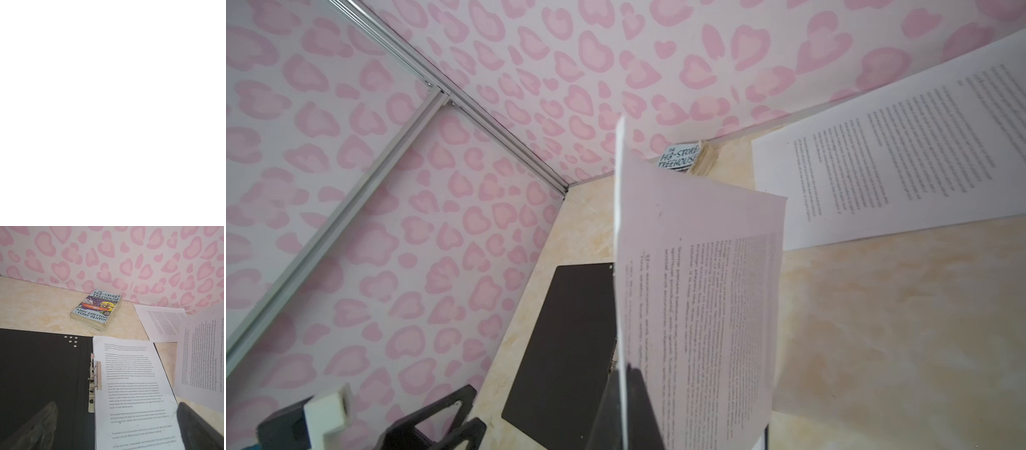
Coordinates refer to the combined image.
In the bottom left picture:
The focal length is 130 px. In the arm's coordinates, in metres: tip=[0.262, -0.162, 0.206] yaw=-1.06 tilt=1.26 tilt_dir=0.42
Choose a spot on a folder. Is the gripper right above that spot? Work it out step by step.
Folder: at (18, 371)
Going straight down, the gripper lands at: (87, 445)
Gap right in the picture ≈ -0.169 m
Gap up in the picture ≈ 0.119 m
Picture right, in the arm's axes = (cos(yaw), sin(yaw)) = (cos(-1.06), sin(-1.06)) = (0.489, -0.872)
Picture up, in the arm's axes = (-sin(yaw), cos(yaw)) = (0.872, 0.489)
Move = gap right · picture right + gap up · picture up = -0.169 · (0.489, -0.872) + 0.119 · (0.872, 0.489) = (0.021, 0.206) m
New position = tip + move = (0.262, -0.162) + (0.021, 0.206) = (0.283, 0.044) m
Distance to move = √(0.021² + 0.206²) = 0.207 m
Lined up (within 0.02 m)? 0.207 ≥ 0.02, so no
